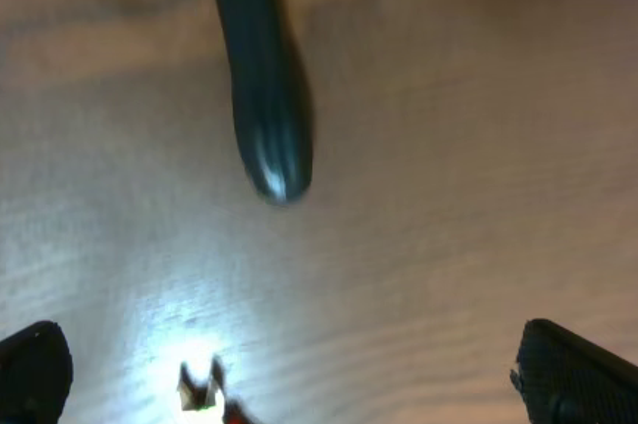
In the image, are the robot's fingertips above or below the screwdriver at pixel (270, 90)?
below
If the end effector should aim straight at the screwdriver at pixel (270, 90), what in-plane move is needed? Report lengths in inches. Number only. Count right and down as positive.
(-0.2, -1.5)
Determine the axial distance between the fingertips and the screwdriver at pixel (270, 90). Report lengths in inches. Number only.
2.8
